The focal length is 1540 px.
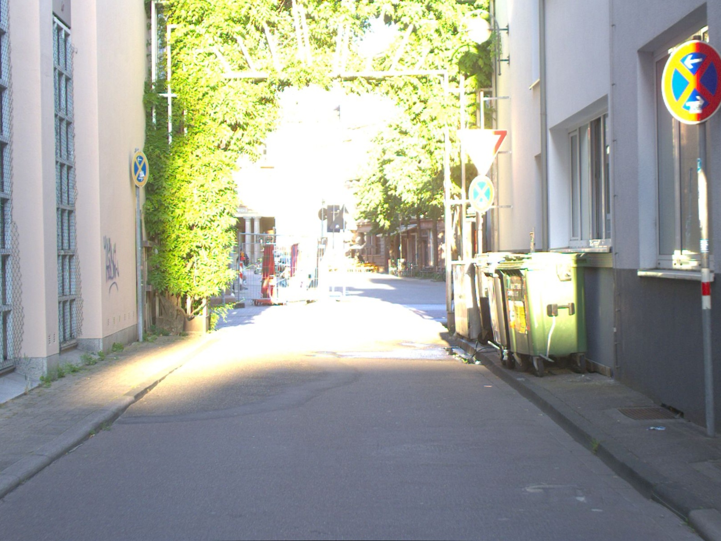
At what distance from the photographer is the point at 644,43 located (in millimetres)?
14706

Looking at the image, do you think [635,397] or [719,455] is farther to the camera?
[635,397]

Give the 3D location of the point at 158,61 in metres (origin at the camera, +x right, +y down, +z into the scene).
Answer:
(-3.60, -3.69, 27.43)

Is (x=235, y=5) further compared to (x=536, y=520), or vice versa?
(x=235, y=5)

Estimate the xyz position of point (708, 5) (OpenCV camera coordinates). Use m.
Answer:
(2.64, -2.00, 11.76)

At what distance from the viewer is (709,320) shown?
12.1m

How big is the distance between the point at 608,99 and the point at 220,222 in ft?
37.2

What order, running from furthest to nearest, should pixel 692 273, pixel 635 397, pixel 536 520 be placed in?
pixel 635 397
pixel 692 273
pixel 536 520

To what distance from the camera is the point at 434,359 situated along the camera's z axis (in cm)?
2157

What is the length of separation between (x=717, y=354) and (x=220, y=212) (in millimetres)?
16504

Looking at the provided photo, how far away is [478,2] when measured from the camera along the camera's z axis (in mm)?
27886

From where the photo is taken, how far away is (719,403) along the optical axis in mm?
11729

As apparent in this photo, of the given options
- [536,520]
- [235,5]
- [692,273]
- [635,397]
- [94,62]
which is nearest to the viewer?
[536,520]

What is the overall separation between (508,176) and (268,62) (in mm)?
4751

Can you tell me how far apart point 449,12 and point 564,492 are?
18518 mm

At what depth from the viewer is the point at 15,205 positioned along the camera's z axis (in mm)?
16651

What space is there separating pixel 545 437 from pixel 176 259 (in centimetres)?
1508

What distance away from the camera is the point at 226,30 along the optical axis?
27159mm

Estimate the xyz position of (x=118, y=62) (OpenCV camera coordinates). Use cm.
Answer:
(-347, -297, 2212)

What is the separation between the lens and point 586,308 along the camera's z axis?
1680 cm

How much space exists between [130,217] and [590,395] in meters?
10.2

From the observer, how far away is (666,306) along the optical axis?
13685 millimetres

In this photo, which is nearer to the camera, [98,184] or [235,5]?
[98,184]
